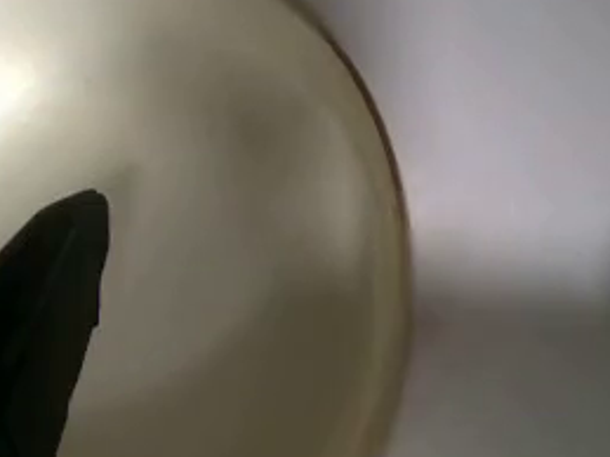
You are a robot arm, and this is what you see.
Camera-to-spot at [248, 295] range (mm)? Leave out the unit.
165
Checking: how far is the spot at [196, 328] from the spot at [359, 8] (mm)? Leave out the unit.
78
What's the as-the-crow-flies distance from the spot at [248, 295] to the dish at [140, 217] (mm)? Leave out the unit.
30
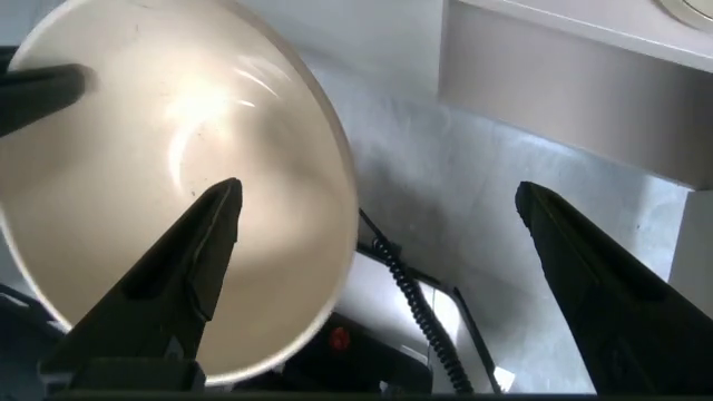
Camera-to-shelf at [579, 61] range (mm)? Leave out the unit.
513
Checking: how far is the shelf at [579, 61] from the spot at [585, 118] (mm)? Leave out the unit.
81
What's the as-the-crow-flies distance from the spot at [460, 177] to the spot at [565, 111] (mm)? Leave out the unit.
204
